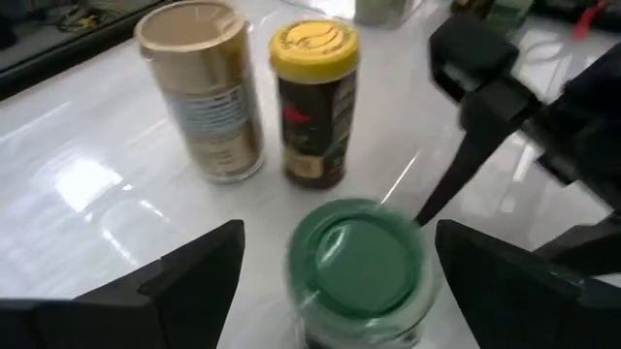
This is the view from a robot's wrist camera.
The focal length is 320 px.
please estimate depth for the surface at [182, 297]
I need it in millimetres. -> 67 mm
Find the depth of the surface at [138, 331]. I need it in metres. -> 0.053 m
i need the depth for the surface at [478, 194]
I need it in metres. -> 0.238 m
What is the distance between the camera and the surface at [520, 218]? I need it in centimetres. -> 22.5 cm
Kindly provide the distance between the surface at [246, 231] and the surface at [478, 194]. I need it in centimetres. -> 17.5 cm
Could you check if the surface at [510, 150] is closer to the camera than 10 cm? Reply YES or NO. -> NO
